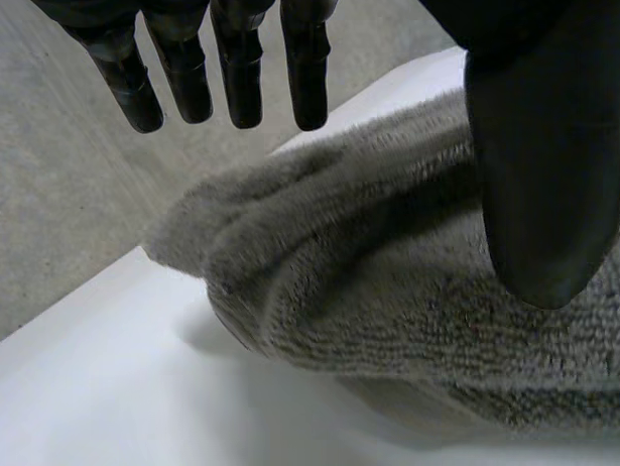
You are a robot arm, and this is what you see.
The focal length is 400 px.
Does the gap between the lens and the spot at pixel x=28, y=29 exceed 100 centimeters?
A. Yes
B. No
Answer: B. No
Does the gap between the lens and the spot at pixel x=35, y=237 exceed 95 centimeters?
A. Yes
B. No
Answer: B. No
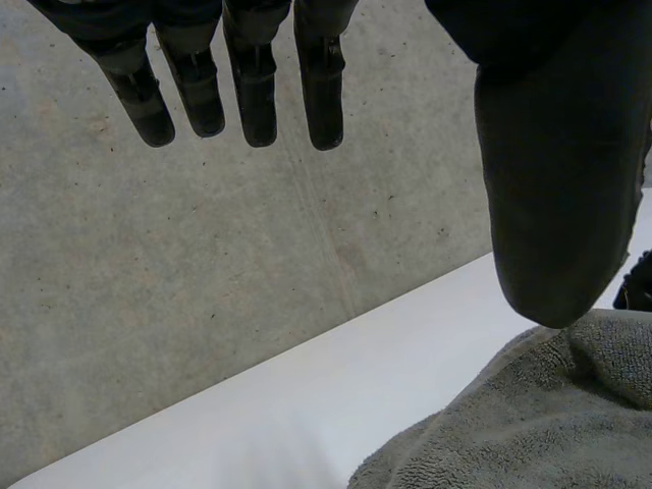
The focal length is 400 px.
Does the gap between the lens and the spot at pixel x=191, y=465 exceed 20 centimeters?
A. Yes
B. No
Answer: A. Yes
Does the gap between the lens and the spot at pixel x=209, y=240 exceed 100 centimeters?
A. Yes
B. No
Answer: B. No
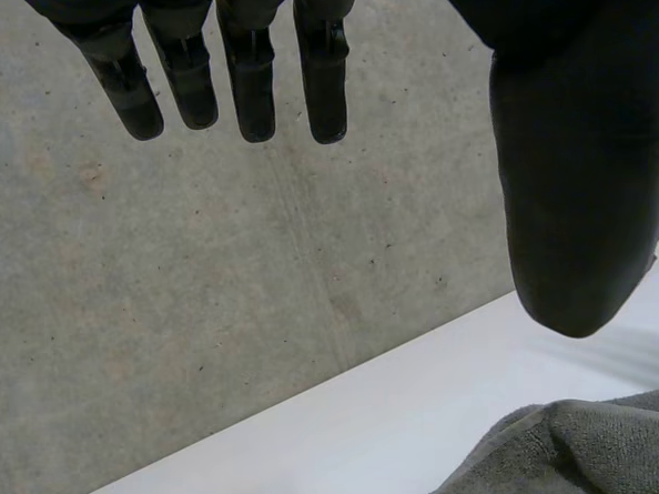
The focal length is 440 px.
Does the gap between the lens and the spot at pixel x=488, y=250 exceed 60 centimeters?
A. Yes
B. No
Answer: A. Yes
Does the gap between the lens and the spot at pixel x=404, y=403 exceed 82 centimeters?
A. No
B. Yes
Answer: A. No
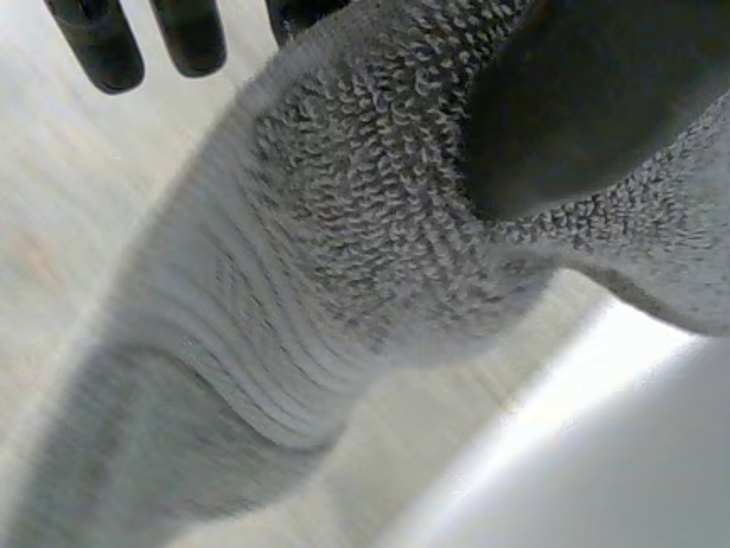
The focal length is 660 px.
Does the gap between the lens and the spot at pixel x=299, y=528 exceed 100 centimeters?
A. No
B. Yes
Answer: A. No
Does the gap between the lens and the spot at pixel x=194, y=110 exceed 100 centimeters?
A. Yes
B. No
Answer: B. No
